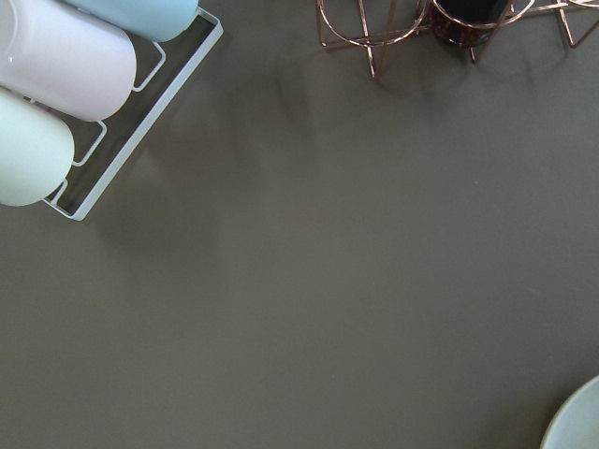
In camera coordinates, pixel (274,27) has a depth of 0.414 metres.
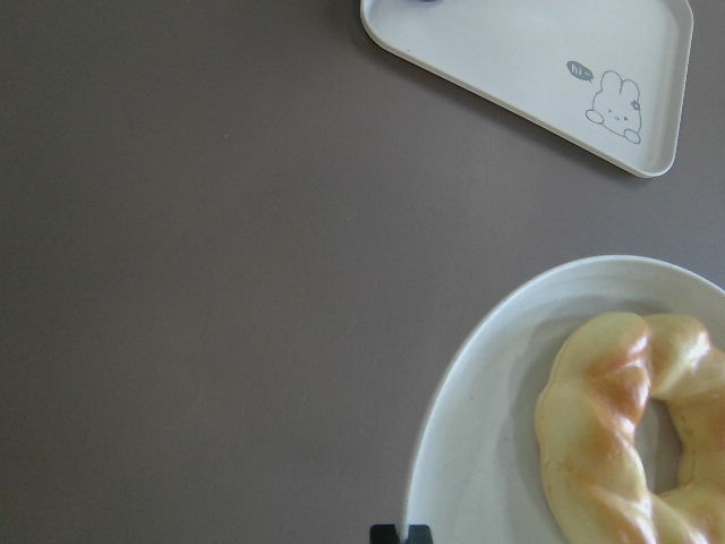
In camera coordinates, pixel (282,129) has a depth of 0.381 metres.
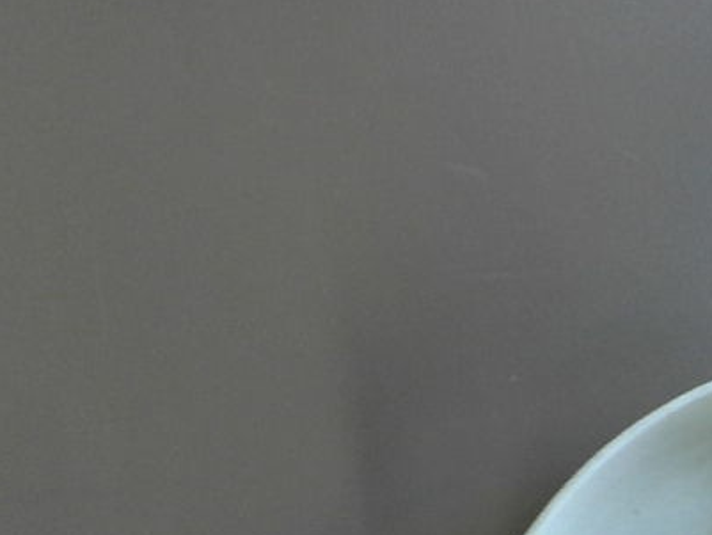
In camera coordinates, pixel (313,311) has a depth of 0.209 metres.
